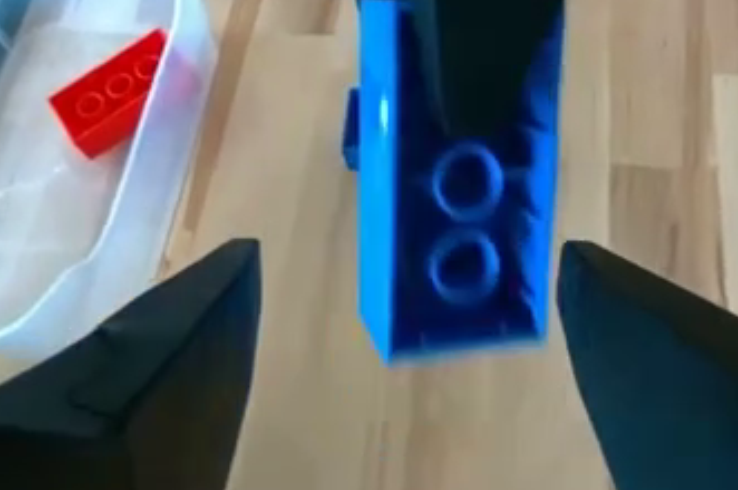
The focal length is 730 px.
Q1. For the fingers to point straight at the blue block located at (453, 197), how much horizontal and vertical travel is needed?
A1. Right by 4 millimeters, then up by 13 millimeters.

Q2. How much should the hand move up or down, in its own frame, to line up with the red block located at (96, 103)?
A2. Down by 40 millimeters.

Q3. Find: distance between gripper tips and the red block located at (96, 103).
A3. Roughly 272 millimeters.

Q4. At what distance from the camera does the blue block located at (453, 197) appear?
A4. Roughly 106 millimeters.

